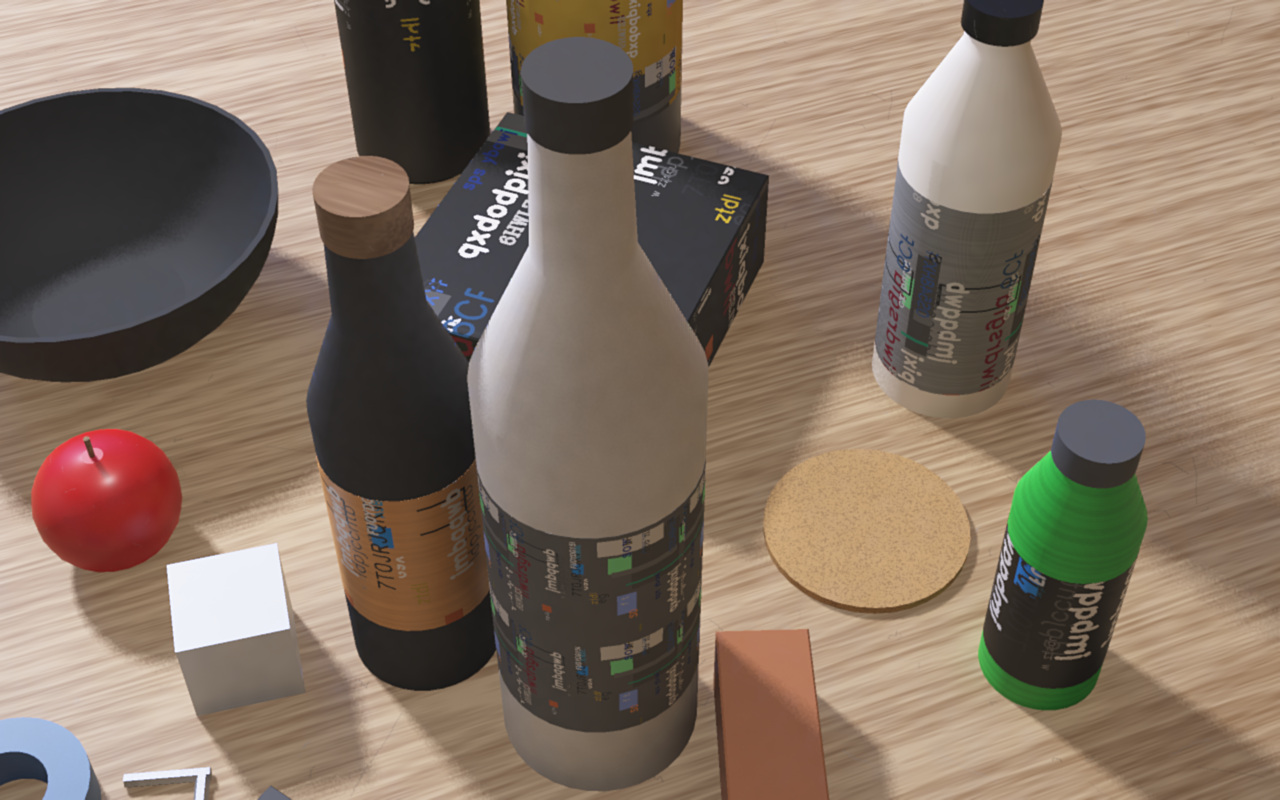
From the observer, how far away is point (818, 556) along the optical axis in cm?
73.0

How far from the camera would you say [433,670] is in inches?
26.75

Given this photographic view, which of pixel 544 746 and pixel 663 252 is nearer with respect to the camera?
pixel 544 746

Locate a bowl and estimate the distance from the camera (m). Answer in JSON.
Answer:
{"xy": [125, 229], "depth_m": 0.872}

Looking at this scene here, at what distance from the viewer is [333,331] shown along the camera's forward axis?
578 mm

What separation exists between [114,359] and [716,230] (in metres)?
0.272

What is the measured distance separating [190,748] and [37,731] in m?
0.057

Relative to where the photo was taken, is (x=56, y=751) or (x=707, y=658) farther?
(x=707, y=658)

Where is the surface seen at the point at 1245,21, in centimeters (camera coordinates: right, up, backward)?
(35.0, 21.9, -100.7)

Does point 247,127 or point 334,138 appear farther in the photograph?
point 334,138

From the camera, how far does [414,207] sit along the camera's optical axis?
894 mm

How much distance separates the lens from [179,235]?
867mm

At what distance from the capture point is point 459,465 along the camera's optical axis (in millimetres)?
609

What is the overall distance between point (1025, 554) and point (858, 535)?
0.388ft

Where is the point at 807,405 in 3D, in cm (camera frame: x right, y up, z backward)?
(7.6, -0.3, -79.6)

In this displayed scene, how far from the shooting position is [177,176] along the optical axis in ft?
2.854

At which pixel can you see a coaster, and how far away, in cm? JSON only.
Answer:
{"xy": [866, 531], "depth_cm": 73.9}

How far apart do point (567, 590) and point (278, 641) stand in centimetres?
14.9

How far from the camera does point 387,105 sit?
2.839ft
